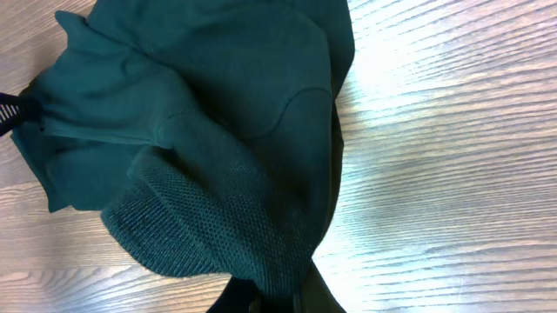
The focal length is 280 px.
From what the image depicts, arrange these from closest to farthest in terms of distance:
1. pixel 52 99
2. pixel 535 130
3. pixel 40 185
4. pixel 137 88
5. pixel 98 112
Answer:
pixel 535 130
pixel 137 88
pixel 98 112
pixel 52 99
pixel 40 185

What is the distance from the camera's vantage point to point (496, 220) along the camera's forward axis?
0.269 metres

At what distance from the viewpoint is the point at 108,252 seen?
44.5cm

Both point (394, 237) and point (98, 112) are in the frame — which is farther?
point (98, 112)

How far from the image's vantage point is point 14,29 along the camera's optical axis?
43.9cm

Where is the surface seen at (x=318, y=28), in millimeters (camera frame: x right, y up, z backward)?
(43, 128, -283)

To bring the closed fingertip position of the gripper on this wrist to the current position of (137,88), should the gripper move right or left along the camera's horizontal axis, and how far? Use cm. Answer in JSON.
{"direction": "left", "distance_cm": 17.2}

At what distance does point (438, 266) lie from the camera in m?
0.292

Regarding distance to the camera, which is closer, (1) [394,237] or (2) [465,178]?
(2) [465,178]

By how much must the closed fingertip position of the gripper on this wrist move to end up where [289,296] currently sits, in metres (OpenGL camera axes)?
(0.004, -0.004, 0.018)

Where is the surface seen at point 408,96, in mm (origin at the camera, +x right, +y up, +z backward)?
(131, 58, -278)

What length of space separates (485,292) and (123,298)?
0.494 m

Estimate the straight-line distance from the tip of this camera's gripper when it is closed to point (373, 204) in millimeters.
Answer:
235

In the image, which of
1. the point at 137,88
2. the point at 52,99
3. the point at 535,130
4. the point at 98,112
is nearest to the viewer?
the point at 535,130

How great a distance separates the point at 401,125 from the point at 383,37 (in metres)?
0.089

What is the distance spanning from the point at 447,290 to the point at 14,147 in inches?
26.53

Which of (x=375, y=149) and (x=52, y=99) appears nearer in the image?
(x=375, y=149)

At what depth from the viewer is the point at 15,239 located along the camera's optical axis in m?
0.516

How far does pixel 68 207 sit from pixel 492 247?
583 mm

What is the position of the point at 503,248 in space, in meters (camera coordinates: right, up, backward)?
(0.220, -0.090, -0.271)

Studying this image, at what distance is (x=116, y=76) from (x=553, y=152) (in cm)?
47.4

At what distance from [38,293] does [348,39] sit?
67.5cm

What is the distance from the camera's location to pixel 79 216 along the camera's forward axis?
17.84 inches

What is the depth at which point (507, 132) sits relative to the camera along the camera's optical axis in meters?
0.256

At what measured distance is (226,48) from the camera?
314 millimetres

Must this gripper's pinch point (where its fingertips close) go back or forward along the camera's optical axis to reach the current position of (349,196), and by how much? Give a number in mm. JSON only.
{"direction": "forward", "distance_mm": 216}

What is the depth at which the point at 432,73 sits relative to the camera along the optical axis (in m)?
0.269
